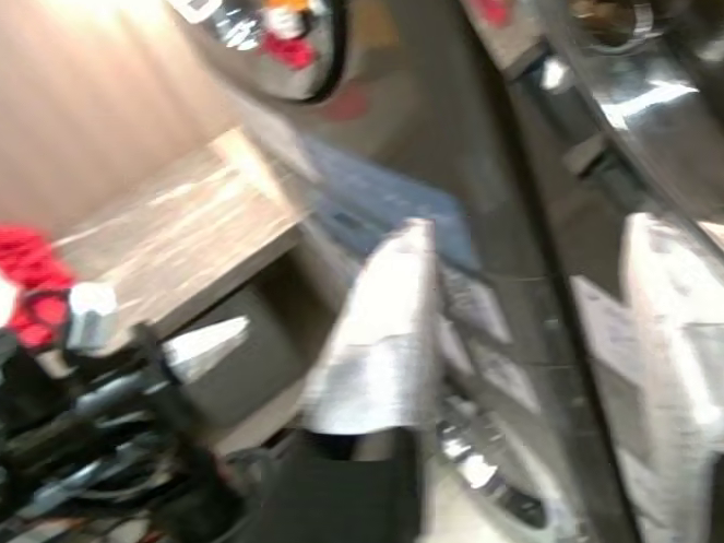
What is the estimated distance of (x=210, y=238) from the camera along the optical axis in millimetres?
1404

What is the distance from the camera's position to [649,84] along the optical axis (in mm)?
325

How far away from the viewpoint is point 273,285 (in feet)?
4.991

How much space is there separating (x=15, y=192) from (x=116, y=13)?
1.404ft

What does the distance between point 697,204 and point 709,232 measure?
15 millimetres

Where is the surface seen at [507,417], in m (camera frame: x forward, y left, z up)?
(0.962, -0.198, -0.200)

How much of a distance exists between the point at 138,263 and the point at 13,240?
0.304m

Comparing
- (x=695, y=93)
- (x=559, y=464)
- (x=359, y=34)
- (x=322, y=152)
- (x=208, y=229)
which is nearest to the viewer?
(x=695, y=93)

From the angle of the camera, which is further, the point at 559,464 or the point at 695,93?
the point at 559,464

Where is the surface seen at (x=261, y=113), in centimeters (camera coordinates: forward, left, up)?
(91.0, 12.2, 19.6)

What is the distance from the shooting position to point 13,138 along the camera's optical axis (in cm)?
155.3

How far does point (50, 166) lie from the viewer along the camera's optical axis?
63.13 inches

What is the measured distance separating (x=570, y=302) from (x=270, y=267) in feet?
3.012

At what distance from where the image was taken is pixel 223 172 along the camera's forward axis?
1.551 meters

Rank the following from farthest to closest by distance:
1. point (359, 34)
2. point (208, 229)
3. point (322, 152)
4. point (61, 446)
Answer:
point (208, 229), point (322, 152), point (61, 446), point (359, 34)

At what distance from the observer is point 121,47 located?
155.0cm

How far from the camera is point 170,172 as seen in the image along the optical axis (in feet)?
5.452

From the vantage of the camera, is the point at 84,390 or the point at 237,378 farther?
the point at 237,378

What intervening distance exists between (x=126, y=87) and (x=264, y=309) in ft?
1.830

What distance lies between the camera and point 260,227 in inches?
53.12

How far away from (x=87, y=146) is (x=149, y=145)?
0.120 meters

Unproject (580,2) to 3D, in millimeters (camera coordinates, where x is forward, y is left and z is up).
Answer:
(331, -105, 130)

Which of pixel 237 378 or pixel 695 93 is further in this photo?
pixel 237 378
